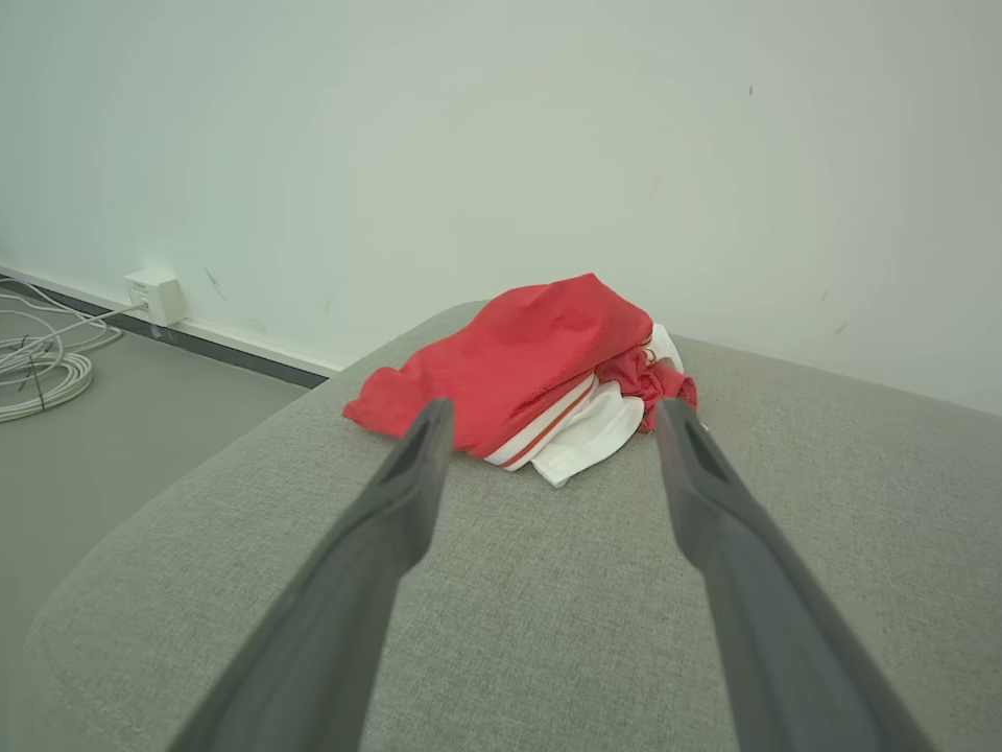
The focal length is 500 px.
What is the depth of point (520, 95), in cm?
58.4
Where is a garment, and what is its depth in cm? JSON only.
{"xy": [555, 372], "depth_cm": 31.3}
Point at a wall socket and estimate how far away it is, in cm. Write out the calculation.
Pixel: (152, 285)
Endpoints: (146, 269), (165, 325)
Apparent size = sqrt((165 - 146)^2 + (325 - 269)^2) = 59 px
Actual size ≈ 10.6 cm
Distance = focal length * actual size / apparent size = 500 * 10.6 / 59 = 89.8 cm
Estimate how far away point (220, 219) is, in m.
0.81
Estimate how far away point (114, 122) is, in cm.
78.8
